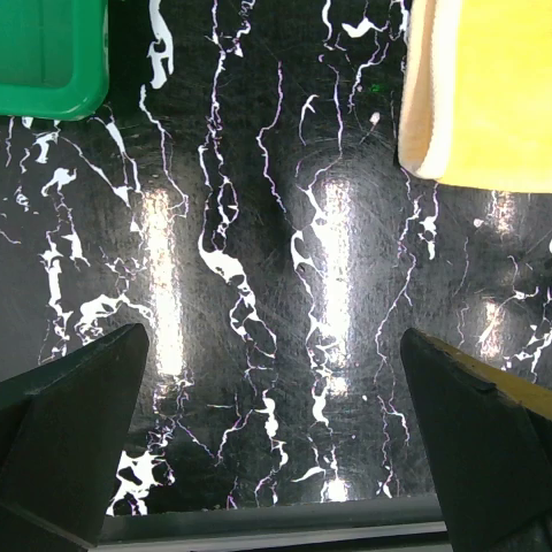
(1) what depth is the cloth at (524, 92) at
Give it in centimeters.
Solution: The cloth appears at a camera distance of 24.6cm.
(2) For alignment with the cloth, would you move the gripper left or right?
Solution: The lateral correction needed for the cloth is to the right.
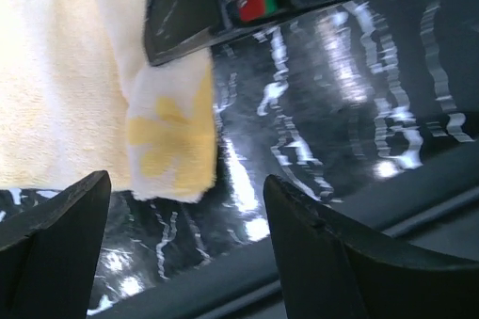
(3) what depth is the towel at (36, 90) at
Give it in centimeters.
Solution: The towel appears at a camera distance of 20.3cm.
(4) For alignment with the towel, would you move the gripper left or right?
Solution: The lateral correction needed for the towel is to the left.
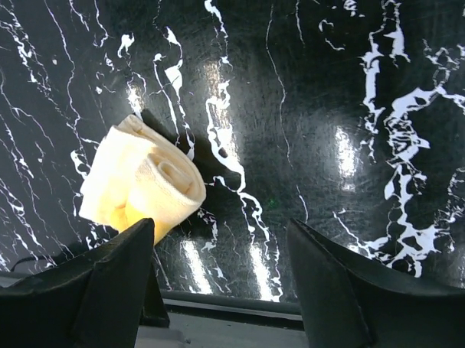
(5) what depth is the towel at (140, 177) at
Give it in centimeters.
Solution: The towel appears at a camera distance of 24.7cm.
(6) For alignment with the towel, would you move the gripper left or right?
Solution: The lateral correction needed for the towel is to the left.
